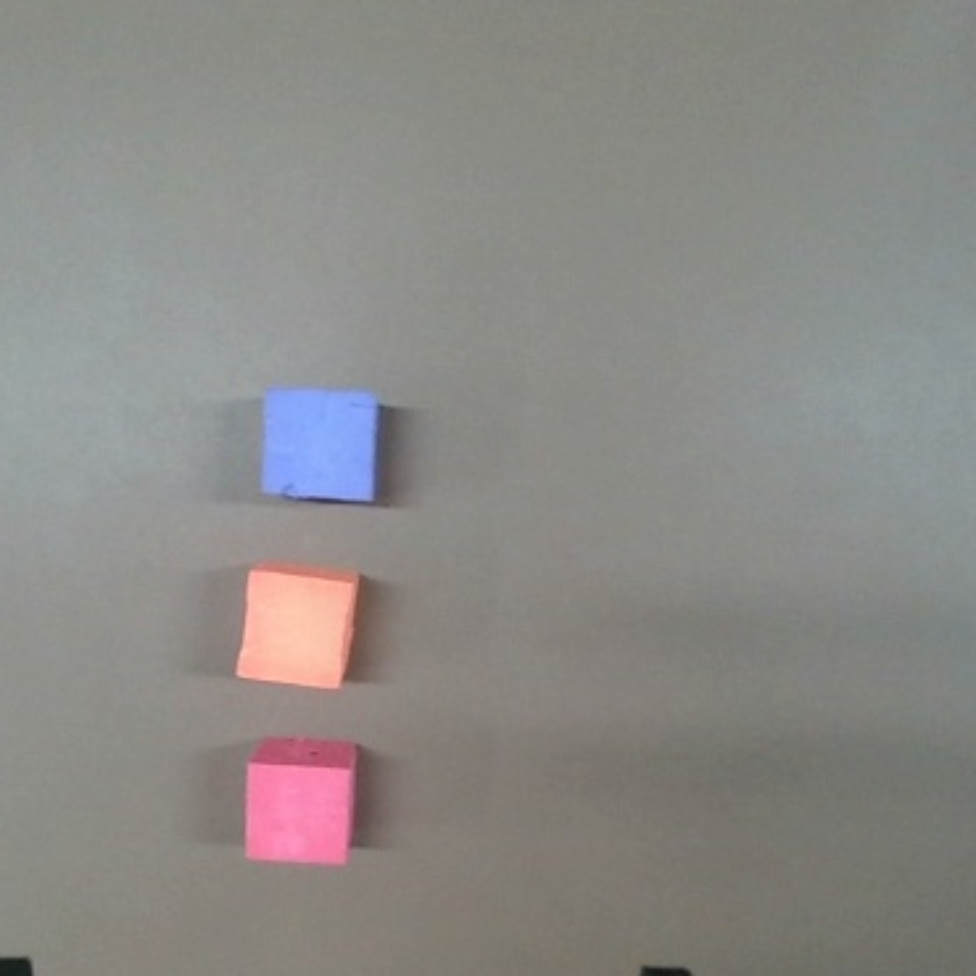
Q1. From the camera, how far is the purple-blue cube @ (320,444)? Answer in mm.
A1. 569 millimeters

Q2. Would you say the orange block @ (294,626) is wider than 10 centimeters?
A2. no

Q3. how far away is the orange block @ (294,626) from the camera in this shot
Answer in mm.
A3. 583 millimeters

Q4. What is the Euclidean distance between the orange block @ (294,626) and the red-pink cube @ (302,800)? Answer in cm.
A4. 10.3 centimeters

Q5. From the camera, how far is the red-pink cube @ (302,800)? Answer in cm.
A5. 60.0 centimeters

